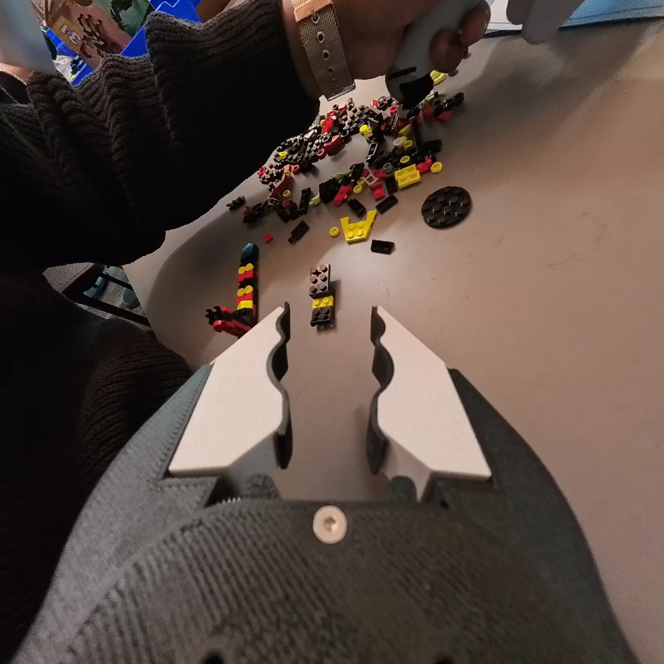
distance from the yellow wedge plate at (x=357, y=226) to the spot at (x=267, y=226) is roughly 10.6 cm
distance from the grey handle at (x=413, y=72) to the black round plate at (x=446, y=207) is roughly 10.6 cm
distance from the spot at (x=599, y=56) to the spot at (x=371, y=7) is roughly 15.4 cm
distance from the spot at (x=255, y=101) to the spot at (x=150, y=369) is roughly 22.7 cm
